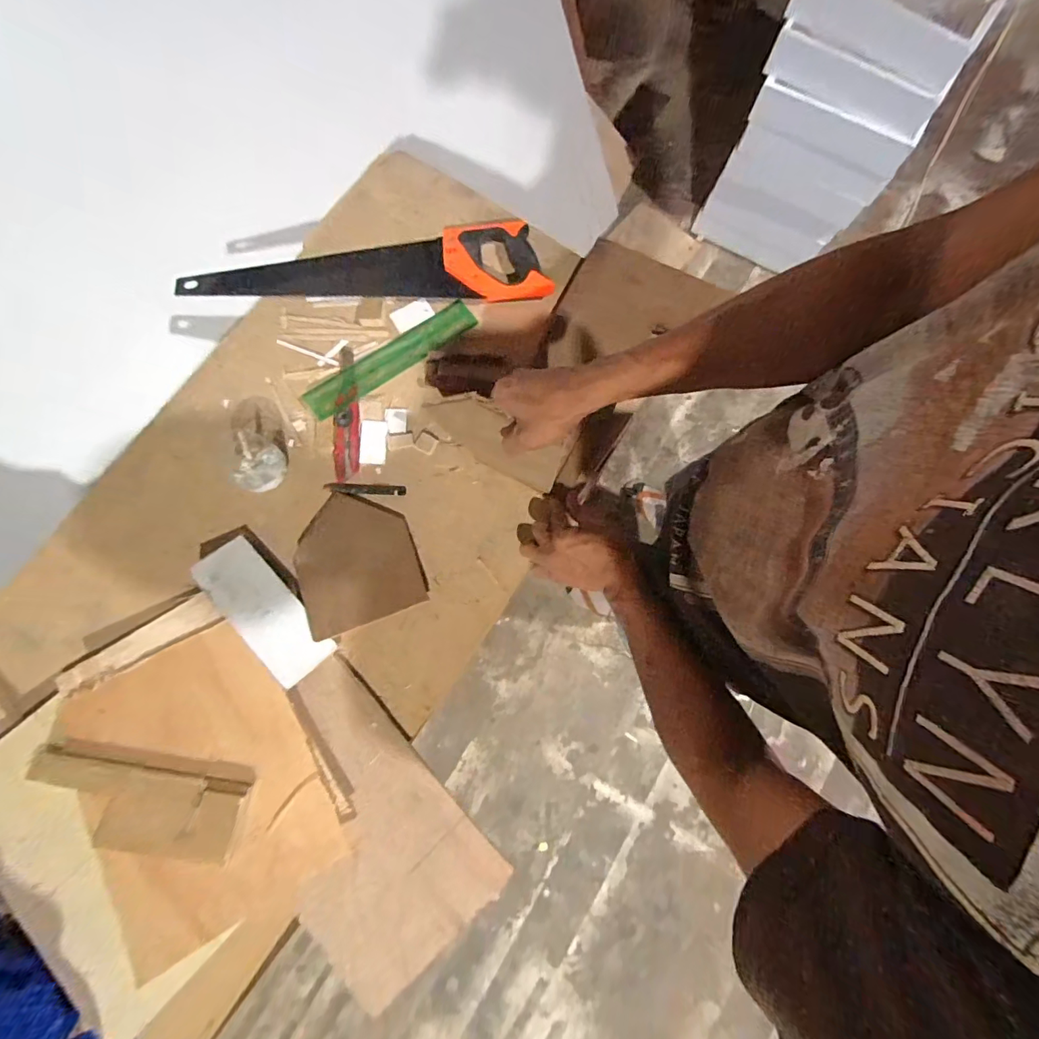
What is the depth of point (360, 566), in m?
0.566
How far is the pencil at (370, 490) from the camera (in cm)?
60.2
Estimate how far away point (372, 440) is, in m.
0.603
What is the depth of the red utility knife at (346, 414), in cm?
61.7
